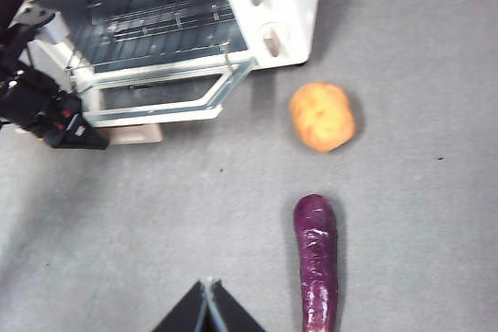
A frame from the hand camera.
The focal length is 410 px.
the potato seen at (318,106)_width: 6.0 cm
